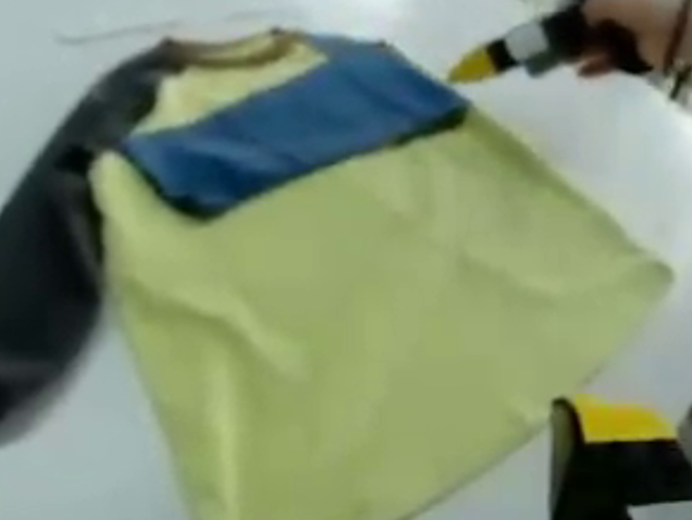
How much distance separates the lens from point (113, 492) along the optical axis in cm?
18.7

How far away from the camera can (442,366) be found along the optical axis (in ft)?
0.870

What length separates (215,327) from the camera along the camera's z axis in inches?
9.88

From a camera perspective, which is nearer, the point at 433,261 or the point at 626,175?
the point at 433,261

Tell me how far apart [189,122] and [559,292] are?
0.287 m

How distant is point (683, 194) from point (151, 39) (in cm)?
57.6

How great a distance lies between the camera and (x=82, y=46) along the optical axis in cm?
41.8

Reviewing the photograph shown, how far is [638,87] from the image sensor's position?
0.620 m

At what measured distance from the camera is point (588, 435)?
0.092 meters

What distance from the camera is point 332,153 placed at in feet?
1.177

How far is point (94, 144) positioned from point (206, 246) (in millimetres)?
110

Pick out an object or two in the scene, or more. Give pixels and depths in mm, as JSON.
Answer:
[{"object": "garment", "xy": [349, 254], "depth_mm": 303}]

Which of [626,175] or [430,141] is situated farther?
[626,175]

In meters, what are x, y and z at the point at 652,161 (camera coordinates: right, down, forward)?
(0.342, -0.093, 0.478)

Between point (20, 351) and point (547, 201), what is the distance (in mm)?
371

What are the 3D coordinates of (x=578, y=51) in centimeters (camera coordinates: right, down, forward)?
(19.9, -16.0, 36.2)

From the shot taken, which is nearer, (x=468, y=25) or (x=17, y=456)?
(x=17, y=456)

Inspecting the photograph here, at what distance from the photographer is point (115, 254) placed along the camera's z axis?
0.258 m
